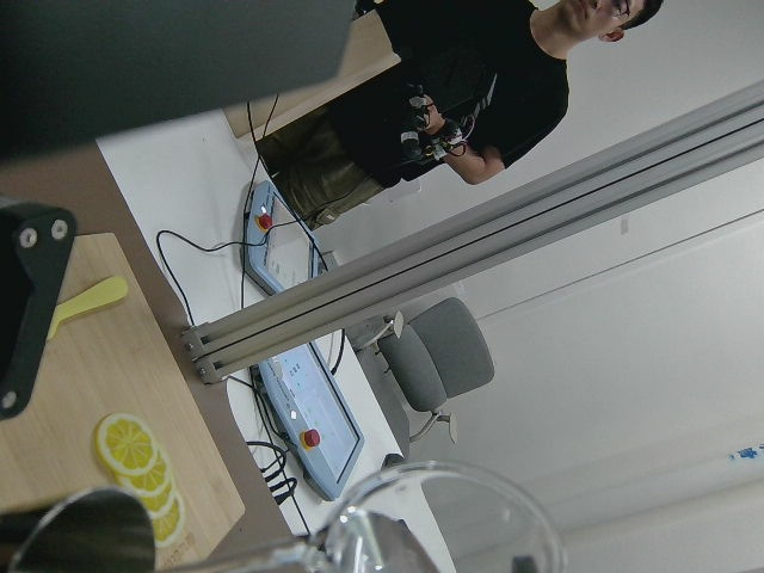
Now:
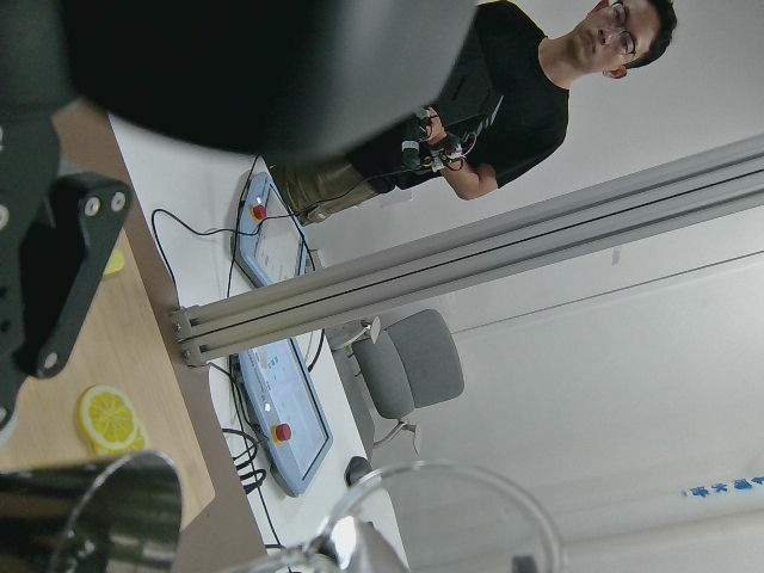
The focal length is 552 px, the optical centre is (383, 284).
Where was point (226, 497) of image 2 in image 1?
[256, 510]
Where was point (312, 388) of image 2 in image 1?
[337, 391]
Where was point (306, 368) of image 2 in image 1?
[329, 371]
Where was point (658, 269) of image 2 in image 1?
[680, 231]
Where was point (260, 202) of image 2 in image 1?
[265, 211]
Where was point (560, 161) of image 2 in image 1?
[567, 133]
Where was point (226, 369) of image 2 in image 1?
[247, 381]
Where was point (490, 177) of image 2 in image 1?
[495, 158]
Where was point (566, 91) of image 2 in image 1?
[563, 61]
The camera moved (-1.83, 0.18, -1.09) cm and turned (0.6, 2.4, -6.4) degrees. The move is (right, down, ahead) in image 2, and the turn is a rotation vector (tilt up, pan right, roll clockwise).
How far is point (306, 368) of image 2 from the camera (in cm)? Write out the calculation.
Match in image 1: (329, 371)
Lens distortion: small
Corrected for the turn = (329, 371) rotated by (-0.6, -2.4, 6.4) degrees = (296, 369)
Shift in x = 296 − 306 = -10 px
Pixels from centre = 296 − 383 = -87 px
Depth = (focal length × move right − pixels from centre × move ahead) ÷ shift = (552 × (-1.83) − (-87) × (-1.09)) ÷ (-10) = (-1010.16 − 94.83) ÷ (-10) = -1104.99 ÷ (-10) = 110.5 cm
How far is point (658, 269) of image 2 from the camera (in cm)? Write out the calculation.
Match in image 1: (680, 231)
Lens distortion: small
Corrected for the turn = (680, 231) rotated by (-0.6, -2.4, 6.4) degrees = (654, 269)
Shift in x = 654 − 658 = -4 px, too small to triangulate
Depth ≈ 233.3 cm
